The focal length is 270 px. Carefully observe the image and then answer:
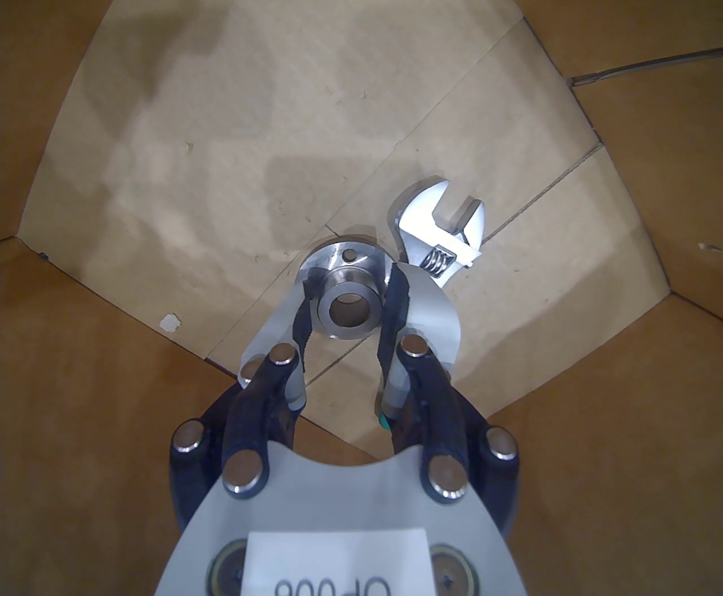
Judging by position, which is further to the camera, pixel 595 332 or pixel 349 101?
pixel 595 332

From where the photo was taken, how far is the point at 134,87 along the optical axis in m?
0.099

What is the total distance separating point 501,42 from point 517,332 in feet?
0.462

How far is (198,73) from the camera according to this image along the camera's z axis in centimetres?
9.8

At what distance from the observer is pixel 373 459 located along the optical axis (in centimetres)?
20.9

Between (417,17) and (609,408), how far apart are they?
0.210m

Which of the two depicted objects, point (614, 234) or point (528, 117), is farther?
point (614, 234)

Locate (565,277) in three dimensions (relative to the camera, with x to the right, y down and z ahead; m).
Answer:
(0.116, -0.006, 0.141)

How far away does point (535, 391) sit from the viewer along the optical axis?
0.586 feet

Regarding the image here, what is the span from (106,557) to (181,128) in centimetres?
16.0

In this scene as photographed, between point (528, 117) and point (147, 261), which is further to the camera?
point (147, 261)

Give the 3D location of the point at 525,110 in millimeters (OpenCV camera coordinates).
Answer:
(72, -74, 105)

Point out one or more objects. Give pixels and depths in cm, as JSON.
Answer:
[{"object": "box floor", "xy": [226, 141], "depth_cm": 11.0}, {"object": "round metal flanged bushing", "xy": [344, 262], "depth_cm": 11.8}, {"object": "silver adjustable wrench", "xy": [443, 231], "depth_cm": 12.2}]

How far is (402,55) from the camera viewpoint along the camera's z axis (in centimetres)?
9.7

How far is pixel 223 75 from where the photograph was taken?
99 millimetres

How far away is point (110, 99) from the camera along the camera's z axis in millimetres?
101

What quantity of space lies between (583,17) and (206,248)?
0.169 meters

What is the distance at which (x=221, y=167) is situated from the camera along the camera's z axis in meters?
0.115
